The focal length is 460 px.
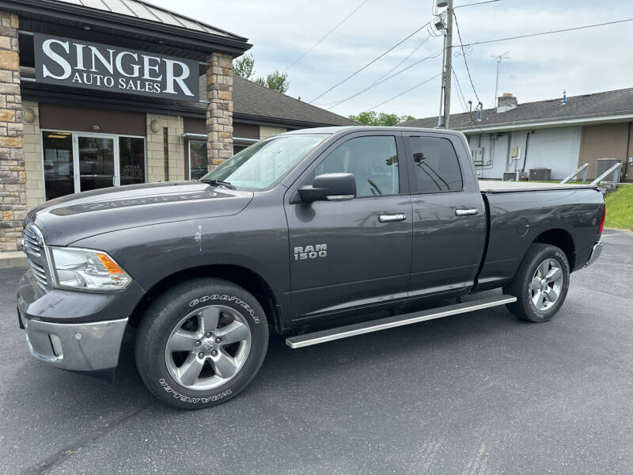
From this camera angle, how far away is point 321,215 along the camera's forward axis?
343 centimetres

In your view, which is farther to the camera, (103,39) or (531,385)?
(103,39)

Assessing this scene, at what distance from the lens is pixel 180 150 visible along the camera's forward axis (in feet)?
45.8

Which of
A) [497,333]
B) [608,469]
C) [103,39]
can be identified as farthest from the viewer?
[103,39]

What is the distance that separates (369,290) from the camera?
376 centimetres

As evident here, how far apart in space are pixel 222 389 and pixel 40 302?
1.27 m

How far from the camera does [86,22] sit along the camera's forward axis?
8508 mm

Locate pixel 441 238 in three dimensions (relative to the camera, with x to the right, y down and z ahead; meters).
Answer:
(1.10, 0.01, 4.03)

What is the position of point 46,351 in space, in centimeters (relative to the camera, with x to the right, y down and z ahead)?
(-163, 69, 279)

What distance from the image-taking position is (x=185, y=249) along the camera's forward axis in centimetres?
294

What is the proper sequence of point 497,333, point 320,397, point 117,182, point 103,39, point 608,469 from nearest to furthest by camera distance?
1. point 608,469
2. point 320,397
3. point 497,333
4. point 103,39
5. point 117,182

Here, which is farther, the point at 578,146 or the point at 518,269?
the point at 578,146

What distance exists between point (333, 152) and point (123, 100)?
10812mm

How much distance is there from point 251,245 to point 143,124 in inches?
455

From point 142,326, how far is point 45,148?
1095cm

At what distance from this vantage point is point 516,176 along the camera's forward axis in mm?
25422

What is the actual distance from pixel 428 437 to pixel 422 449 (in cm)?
14

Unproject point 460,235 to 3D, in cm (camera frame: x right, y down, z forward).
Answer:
(129, -2, 414)

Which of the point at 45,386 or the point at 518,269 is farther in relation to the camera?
the point at 518,269

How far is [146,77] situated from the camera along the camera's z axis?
958cm

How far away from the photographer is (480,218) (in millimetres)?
4266

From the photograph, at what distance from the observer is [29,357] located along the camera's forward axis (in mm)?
3881

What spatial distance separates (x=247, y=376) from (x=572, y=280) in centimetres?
593
